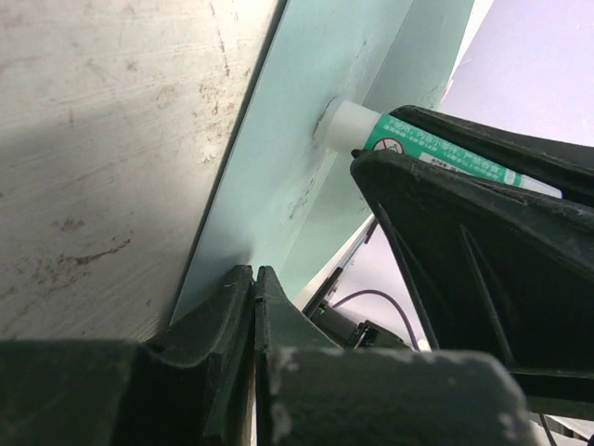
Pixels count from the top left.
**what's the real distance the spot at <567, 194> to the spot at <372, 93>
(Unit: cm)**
8.6 centimetres

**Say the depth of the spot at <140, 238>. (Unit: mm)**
79 millimetres

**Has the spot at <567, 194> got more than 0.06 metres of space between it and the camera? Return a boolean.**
True

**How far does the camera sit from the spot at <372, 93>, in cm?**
18.1 centimetres

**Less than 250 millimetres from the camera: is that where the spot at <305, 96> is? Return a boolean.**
True

